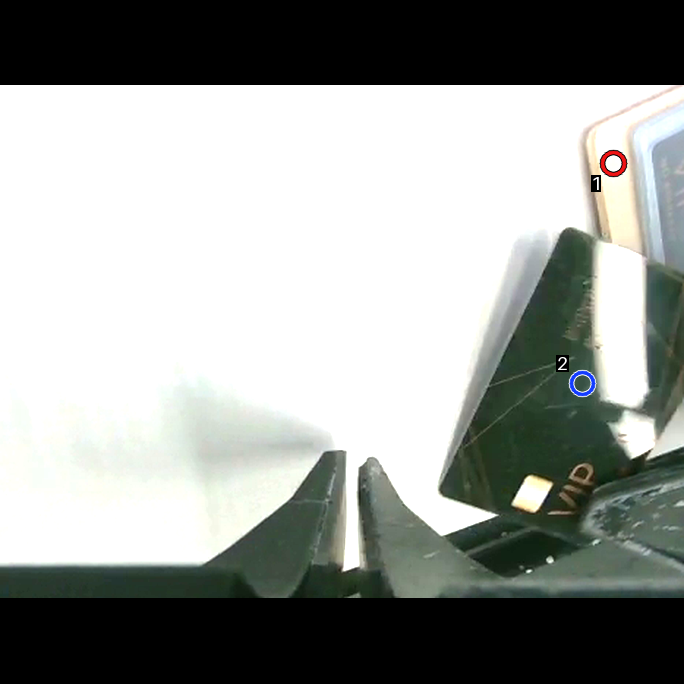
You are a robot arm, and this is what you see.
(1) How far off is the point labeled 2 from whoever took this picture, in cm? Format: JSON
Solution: {"answer_cm": 16.4}
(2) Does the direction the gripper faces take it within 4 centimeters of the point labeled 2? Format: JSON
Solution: {"answer": false}
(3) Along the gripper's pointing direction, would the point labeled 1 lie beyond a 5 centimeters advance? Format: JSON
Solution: {"answer": true}
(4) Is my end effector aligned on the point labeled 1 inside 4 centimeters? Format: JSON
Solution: {"answer": false}
